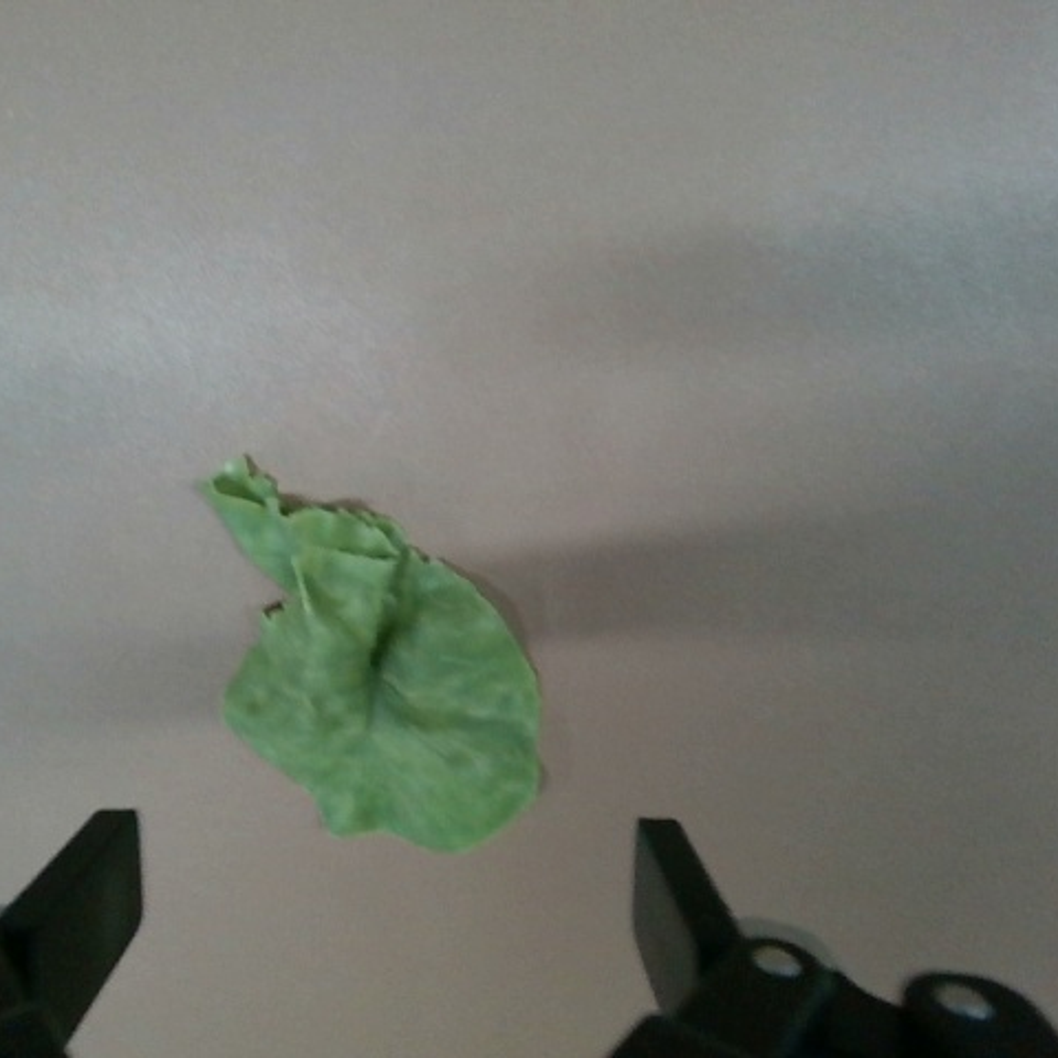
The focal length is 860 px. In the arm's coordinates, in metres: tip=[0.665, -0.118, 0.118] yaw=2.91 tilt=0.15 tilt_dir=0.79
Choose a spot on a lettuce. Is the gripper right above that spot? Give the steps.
Lettuce: at (380, 686)
Spot straight below the gripper: (438, 655)
Gap right in the picture ~ -0.020 m
Gap up in the picture ~ -0.011 m
Picture right, in the arm's axes = (cos(yaw), sin(yaw)) = (cos(2.91), sin(2.91)) = (-0.973, 0.230)
Picture up, in the arm's axes = (-sin(yaw), cos(yaw)) = (-0.230, -0.973)
Move = gap right * picture right + gap up * picture up = -0.020 * (-0.973, 0.230) + (-0.011) * (-0.230, -0.973) = (0.022, 0.006) m
New position = tip + move = (0.665, -0.118) + (0.022, 0.006) = (0.687, -0.112) m
Length of the move = sqrt(0.022**2 + 0.006**2) = 0.023 m
Lined up (within 0.02 m)? 0.023 >= 0.02, so no
